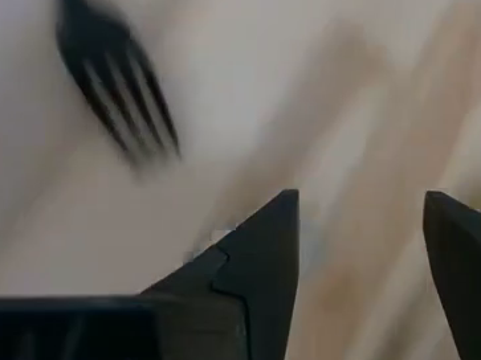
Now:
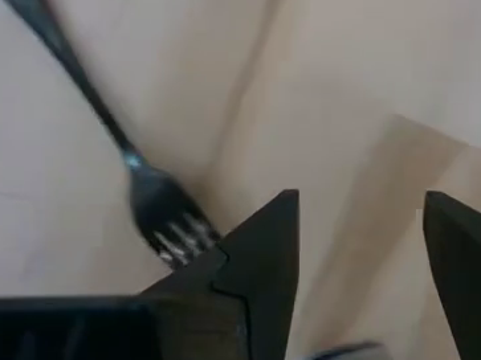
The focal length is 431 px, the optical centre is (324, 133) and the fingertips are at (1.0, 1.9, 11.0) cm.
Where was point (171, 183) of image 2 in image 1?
[118, 26]
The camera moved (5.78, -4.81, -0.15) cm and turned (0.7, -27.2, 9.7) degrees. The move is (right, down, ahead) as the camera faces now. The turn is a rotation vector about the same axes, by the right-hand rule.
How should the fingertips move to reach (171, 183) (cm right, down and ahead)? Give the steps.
Same point in image 1: (118, 26)
Lens distortion: small
Without the rotation = (118, 26) rotated by (-0.7, 27.2, -9.7) degrees = (323, 58)
Shift in x = 323 − 171 = 152 px
Pixels from centre = 323 − 324 = -1 px
Depth = (focal length × move right − pixels from centre × move ahead) ÷ shift = (431 × 5.78 − (-1) × (-0.15)) ÷ 152 = (2491.18 − 0.15) ÷ 152 = 2491.03 ÷ 152 = 16.4 cm
Right of the camera = (x − centre x) × depth ÷ focal length = (171 − 324) × 16.4 ÷ 431 = -5.8 cm
Down from the camera = (y − centre y) × depth ÷ focal length = (183 − 133) × 16.4 ÷ 431 = 1.9 cm
From the fingertips = (right, down, depth) − fingertips = (-5.8, 1.9, 16.4) − (1.0, 1.9, 11.0) = (-6.8, 0.0, 5.4) cm
If I closed now, would that point be between the fingertips? no
